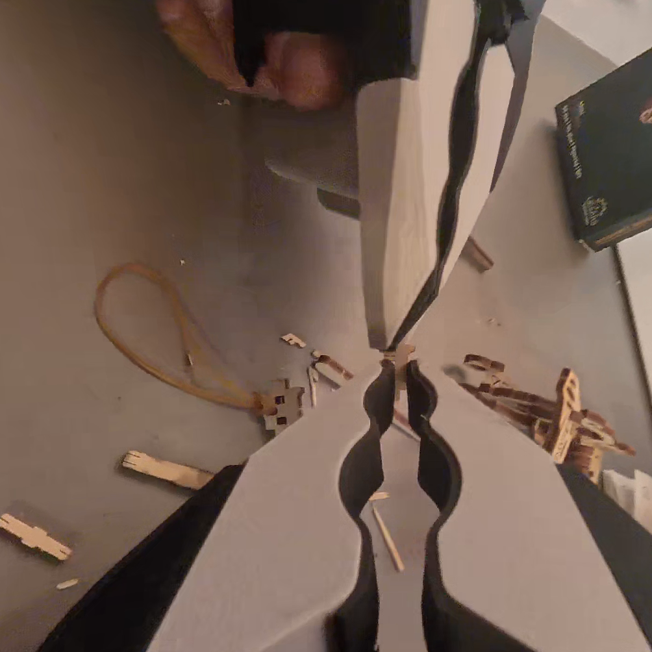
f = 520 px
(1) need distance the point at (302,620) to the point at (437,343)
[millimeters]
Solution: 179 millimeters.
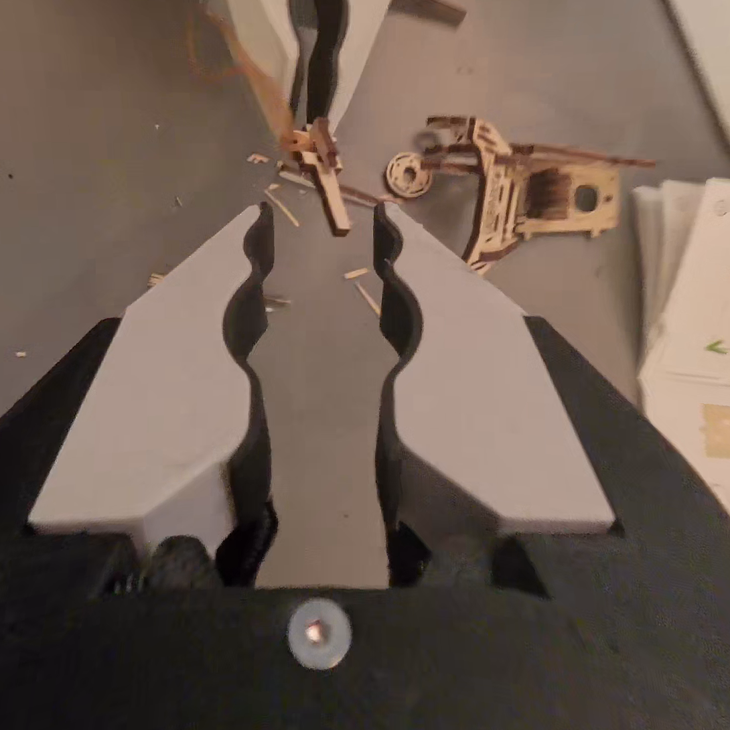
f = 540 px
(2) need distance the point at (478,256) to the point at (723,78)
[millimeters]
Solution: 190 millimeters.
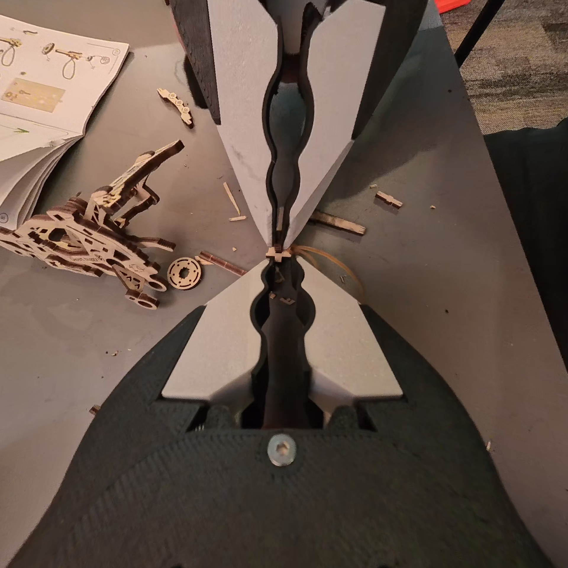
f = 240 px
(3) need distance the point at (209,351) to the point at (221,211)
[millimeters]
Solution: 115 millimeters.
